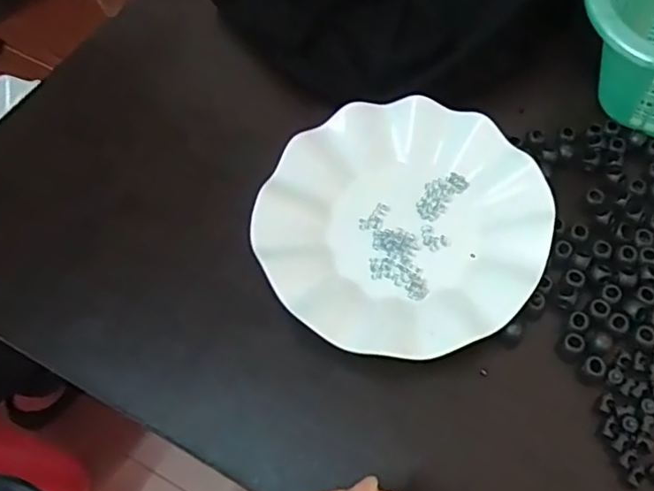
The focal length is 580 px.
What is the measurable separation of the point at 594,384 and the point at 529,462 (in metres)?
0.062

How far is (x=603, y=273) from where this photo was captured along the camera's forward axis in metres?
0.350

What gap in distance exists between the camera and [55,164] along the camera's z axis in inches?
20.30

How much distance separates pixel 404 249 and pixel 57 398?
0.885 meters

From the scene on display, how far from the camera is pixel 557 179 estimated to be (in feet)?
1.273

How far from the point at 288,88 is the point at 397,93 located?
93 millimetres

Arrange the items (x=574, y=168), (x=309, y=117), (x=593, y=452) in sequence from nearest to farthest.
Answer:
(x=593, y=452)
(x=574, y=168)
(x=309, y=117)

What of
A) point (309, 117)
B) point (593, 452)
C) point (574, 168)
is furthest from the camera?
point (309, 117)

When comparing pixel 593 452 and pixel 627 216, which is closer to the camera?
pixel 593 452

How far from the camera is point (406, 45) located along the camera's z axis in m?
0.420

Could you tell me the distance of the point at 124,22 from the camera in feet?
1.635

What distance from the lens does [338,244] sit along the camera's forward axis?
389 mm

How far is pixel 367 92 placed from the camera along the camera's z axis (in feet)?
1.382

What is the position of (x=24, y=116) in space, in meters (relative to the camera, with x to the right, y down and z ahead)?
(-0.235, -0.103, 0.493)

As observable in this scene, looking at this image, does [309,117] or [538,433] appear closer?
[538,433]

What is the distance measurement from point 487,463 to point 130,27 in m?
0.428

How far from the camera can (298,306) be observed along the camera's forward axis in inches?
14.23

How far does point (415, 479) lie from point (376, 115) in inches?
9.64

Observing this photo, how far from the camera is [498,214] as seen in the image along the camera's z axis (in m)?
0.377

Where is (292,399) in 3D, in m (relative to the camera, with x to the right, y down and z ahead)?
(-0.018, 0.091, 0.353)

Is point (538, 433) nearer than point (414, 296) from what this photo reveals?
Yes

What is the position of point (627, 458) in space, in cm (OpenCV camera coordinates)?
(16.7, 11.9, 30.7)

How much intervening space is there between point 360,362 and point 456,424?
0.067m
